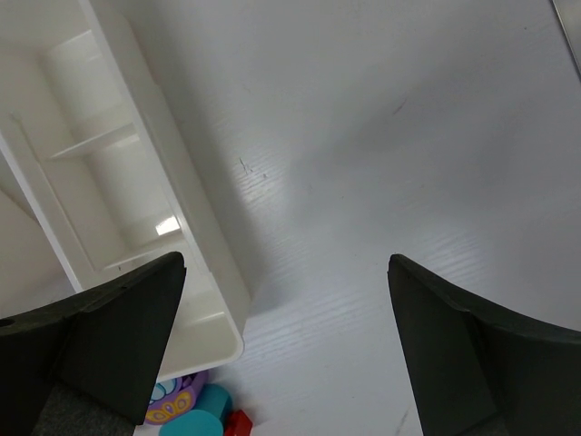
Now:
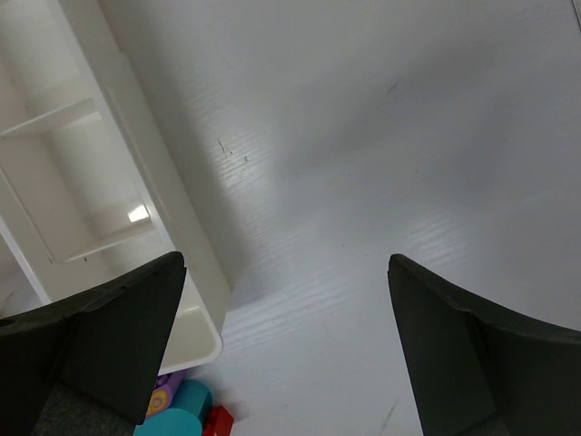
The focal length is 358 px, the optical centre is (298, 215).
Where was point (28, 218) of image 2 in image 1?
[73, 230]
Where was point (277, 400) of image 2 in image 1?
[294, 405]
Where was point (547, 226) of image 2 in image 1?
[551, 236]
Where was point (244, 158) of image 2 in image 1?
[263, 175]
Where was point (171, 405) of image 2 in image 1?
[194, 407]
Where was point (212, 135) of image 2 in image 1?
[235, 155]
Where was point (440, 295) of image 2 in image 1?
on the gripper
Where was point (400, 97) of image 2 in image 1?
[406, 117]
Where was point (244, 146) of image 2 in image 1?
[263, 164]
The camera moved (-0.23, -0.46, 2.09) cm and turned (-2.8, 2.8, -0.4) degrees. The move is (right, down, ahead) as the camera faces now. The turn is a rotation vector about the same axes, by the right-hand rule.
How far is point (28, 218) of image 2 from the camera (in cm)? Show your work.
Match in image 1: (73, 230)
Lens distortion: small
Without the rotation = (73, 230) rotated by (2.8, -2.8, 0.4) degrees = (48, 211)
Disparity in x = 48 − 28 = 20 px
Pixels from centre = 48 − 298 = -250 px
Depth = (focal length × move right − pixels from centre × move ahead) / disparity = (358 × (-0.23) − (-250) × 2.09) / 20 = (-82.34 − (-522.5)) / 20 = 440.16 / 20 = 22.0 cm
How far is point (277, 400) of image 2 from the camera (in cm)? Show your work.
Match in image 1: (294, 405)
Lens distortion: small
Without the rotation = (294, 405) rotated by (2.8, -2.8, 0.4) degrees = (276, 383)
Disparity in y = 383 − 400 = -17 px
Pixels from centre = 383 − 215 = 168 px
Depth = (focal length × move down − pixels from centre × move ahead) / disparity = (358 × (-0.46) − 168 × 2.09) / (-17) = (-164.68 − 351.12) / (-17) = -515.8 / (-17) = 30.3 cm
